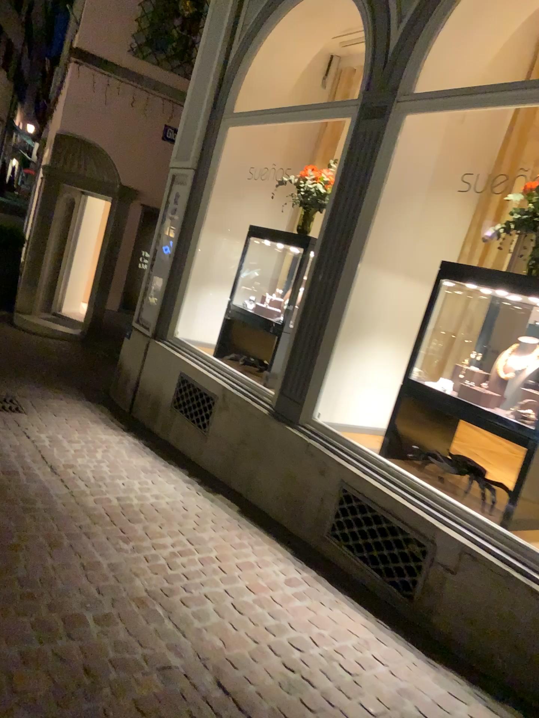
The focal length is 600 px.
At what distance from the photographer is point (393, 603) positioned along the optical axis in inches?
112

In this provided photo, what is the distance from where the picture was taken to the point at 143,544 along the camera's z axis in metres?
3.01

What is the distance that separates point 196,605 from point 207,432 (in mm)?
2042

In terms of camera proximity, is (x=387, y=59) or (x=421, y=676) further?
(x=387, y=59)

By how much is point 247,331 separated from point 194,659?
2.86 m

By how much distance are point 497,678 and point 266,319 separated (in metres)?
2.90

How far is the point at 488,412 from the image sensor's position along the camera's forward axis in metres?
3.07

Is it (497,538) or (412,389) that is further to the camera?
(412,389)

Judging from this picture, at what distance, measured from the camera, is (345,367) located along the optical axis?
3.82m

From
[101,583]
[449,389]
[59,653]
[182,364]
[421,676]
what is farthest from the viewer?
[182,364]

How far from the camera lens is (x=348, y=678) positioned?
2.23 m

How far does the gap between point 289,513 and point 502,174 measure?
2.47 meters

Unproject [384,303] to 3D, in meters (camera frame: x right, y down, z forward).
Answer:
(0.75, -0.31, 3.85)

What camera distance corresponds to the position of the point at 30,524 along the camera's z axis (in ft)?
9.72

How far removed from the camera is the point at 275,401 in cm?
405

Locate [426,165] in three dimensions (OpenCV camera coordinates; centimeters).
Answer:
(99, -117, 375)

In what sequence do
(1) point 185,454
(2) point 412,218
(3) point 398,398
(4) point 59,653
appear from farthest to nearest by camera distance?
(1) point 185,454 → (2) point 412,218 → (3) point 398,398 → (4) point 59,653

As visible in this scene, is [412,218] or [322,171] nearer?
[412,218]

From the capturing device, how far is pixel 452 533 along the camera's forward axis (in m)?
2.69

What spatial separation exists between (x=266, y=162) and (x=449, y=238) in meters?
1.78

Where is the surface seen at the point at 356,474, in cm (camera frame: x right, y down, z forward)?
(48, 67, 323)

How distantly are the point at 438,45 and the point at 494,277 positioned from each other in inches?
56.2

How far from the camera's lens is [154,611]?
2432 millimetres
